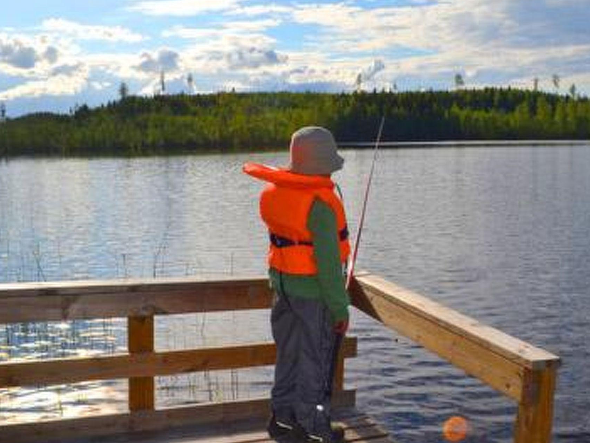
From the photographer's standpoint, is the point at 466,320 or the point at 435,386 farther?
the point at 435,386

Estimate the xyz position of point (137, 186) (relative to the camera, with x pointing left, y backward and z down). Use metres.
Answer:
(8.94, -42.59, -2.01)

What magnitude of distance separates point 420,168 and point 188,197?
25.8 m

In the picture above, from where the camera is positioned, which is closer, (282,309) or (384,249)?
(282,309)

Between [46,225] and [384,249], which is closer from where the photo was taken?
[384,249]

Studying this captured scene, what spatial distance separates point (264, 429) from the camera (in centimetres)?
468

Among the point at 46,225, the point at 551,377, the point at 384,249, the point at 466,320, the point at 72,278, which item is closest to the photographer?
the point at 551,377

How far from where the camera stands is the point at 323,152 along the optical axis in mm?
4207

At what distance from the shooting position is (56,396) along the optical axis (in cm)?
936

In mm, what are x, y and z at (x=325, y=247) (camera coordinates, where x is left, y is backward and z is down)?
(-167, -4071, 144)

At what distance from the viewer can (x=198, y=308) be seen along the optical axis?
185 inches

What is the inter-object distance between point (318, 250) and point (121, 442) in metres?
1.68

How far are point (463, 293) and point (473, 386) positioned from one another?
5641 millimetres

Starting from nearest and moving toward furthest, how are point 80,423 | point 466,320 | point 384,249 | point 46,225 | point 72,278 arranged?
point 466,320, point 80,423, point 72,278, point 384,249, point 46,225

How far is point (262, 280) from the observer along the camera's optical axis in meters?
4.87

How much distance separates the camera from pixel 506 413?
9.13 metres

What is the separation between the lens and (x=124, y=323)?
13.1 meters

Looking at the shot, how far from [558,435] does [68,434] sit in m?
6.13

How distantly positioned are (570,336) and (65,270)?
11763 mm

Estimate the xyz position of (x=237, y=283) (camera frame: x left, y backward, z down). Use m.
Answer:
(0.37, -4.82, 0.40)

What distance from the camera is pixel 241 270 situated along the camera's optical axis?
58.9 ft

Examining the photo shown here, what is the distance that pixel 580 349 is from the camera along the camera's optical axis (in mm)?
11635

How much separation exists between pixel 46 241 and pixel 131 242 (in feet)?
8.50
